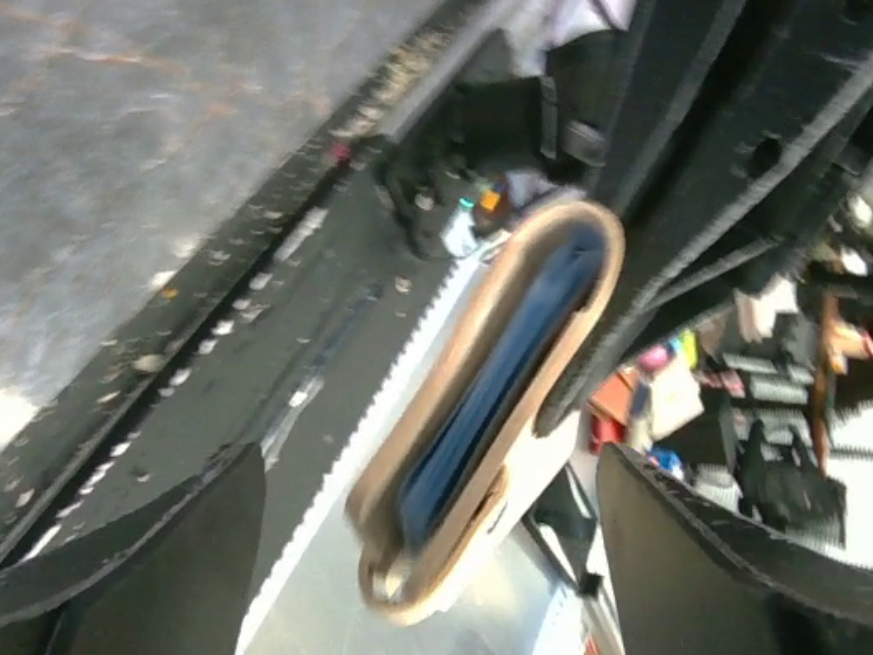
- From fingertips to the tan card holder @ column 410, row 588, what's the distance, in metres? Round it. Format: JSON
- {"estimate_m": 0.03}
